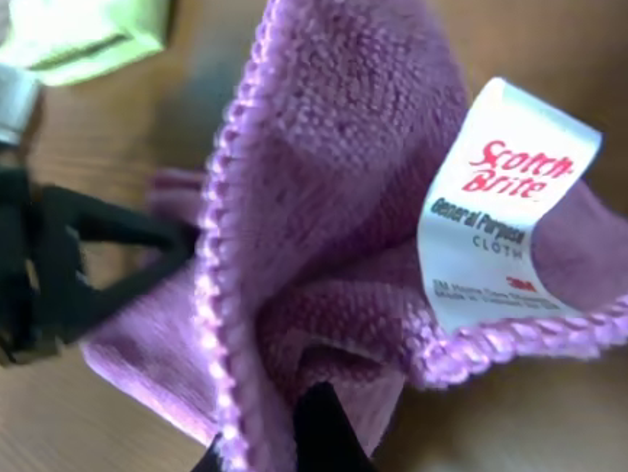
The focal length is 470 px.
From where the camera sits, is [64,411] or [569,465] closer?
[569,465]

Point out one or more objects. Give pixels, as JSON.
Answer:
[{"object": "purple cloth", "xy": [329, 188]}]

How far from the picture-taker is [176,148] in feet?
0.932

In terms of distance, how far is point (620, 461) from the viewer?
0.142 m

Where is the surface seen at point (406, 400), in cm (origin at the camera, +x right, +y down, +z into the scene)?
(3.4, 6.0, 17.7)

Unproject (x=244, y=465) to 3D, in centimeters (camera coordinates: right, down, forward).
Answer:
(-0.9, 3.0, 6.1)

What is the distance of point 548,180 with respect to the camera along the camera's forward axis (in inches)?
4.04

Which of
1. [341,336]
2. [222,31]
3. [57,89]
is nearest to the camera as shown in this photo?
[341,336]

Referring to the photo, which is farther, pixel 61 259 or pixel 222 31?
pixel 222 31

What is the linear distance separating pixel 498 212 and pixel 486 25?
12.7cm

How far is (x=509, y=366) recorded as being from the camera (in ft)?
0.533

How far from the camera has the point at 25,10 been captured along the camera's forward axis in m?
0.369

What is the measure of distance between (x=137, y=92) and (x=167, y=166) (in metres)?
0.079

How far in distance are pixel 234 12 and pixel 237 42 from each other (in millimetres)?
26

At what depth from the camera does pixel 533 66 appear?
0.602ft

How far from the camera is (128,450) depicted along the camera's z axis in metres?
0.242

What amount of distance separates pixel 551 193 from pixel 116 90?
12.75 inches

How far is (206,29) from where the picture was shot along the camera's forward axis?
11.82 inches
